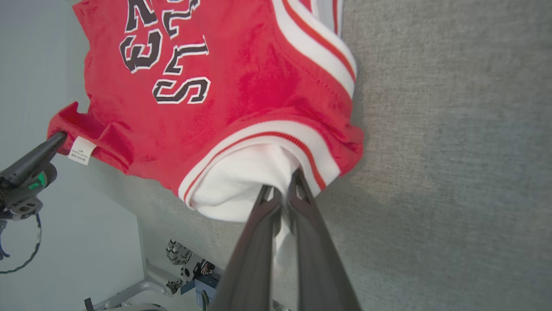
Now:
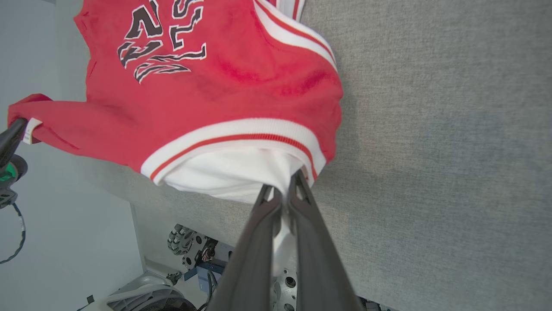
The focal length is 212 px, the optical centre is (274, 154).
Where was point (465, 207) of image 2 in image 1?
out of view
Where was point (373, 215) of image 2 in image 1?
[424, 270]
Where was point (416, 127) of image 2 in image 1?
[509, 142]
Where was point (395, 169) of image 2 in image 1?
[466, 206]
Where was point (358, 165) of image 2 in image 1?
[406, 195]
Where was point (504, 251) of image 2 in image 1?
out of view
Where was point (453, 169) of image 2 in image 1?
out of view
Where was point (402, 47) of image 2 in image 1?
[488, 17]
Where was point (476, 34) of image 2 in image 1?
out of view
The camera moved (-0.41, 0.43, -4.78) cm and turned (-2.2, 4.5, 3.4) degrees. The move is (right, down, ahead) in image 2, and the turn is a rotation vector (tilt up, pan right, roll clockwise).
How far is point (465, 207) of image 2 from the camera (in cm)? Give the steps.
Same point in image 1: out of view, so can't triangulate
Estimated depth: about 13.4 cm
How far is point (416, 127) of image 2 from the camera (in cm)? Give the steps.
Same point in image 1: (509, 142)
Lens distortion: too large to triangulate
Estimated depth: about 13.7 cm
